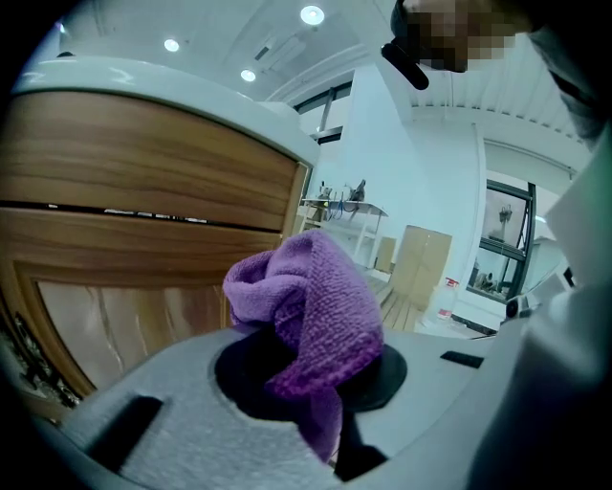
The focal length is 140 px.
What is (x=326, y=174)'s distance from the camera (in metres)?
3.067

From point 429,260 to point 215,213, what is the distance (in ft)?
7.105

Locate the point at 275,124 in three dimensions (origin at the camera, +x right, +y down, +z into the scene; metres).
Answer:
(-0.024, -0.096, 0.097)

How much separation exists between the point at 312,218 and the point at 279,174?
2278 mm

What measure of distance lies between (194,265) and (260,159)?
0.098 meters

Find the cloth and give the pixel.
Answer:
(316, 298)

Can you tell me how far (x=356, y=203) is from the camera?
1.507m

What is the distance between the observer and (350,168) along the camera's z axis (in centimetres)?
236.7

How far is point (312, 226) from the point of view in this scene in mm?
2393

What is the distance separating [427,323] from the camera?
1146 mm

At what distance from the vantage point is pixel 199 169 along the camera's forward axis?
0.258ft

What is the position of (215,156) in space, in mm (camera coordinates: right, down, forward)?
(-63, -61, 83)

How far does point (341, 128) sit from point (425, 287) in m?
3.442

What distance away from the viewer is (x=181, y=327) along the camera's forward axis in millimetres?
96

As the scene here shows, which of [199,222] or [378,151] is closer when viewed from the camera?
[199,222]

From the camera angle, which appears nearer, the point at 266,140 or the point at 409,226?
the point at 266,140

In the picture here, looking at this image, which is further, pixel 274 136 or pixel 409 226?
pixel 409 226

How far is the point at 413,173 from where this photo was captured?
1661mm
